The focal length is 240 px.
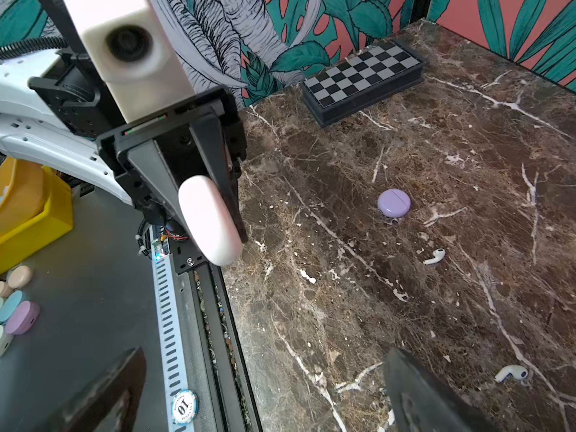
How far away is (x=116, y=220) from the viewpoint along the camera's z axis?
0.53 meters

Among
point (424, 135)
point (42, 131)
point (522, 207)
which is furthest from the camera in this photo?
point (424, 135)

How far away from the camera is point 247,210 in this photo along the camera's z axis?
1.609ft

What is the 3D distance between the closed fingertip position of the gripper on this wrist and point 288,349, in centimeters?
29.6

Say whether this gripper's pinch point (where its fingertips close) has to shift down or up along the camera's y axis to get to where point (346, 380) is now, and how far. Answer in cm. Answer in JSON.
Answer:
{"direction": "down", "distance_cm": 15.4}

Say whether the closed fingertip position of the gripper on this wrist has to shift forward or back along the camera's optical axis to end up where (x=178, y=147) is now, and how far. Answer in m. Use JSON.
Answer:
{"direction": "forward", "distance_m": 0.073}

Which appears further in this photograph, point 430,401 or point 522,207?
point 522,207

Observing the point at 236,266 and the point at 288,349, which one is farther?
the point at 236,266

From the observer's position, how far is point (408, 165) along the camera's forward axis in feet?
1.59

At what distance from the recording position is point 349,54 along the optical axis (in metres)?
0.74

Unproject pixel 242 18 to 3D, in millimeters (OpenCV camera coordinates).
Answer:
(-108, -419, 556)

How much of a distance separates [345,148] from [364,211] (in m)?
0.15

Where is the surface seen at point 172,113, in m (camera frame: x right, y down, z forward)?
(-0.081, -0.066, 0.163)

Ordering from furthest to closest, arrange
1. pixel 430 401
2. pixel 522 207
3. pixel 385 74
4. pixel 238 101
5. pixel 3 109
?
pixel 238 101 → pixel 385 74 → pixel 522 207 → pixel 3 109 → pixel 430 401

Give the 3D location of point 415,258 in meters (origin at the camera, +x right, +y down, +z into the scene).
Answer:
(0.194, 0.063, 0.397)

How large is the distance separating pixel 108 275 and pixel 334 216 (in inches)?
18.38

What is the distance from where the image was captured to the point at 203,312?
0.40 m

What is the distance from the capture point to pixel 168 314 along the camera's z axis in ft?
1.32

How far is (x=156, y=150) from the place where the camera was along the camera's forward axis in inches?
5.85

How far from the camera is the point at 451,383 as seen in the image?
315 mm

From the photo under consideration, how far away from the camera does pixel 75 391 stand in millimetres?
359

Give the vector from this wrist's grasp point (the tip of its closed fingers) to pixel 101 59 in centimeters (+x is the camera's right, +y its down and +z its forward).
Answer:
(-7.0, -11.7, 0.7)

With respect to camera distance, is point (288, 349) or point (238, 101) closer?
point (288, 349)

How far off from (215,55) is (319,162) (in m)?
0.36

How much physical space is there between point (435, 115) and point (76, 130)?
60.7 centimetres

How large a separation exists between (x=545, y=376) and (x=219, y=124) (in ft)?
1.45

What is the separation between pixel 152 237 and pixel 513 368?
1.964ft
